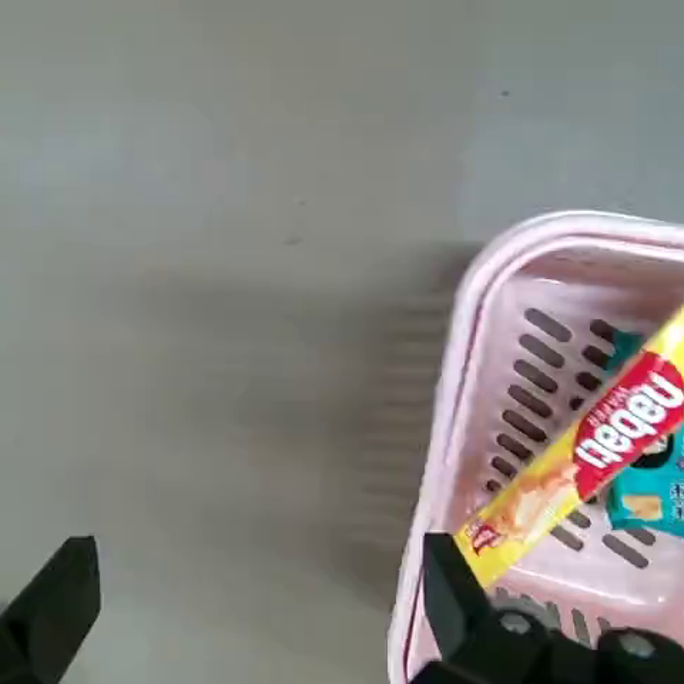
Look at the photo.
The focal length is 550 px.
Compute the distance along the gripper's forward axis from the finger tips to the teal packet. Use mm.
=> Around 176 millimeters
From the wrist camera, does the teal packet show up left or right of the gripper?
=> Right
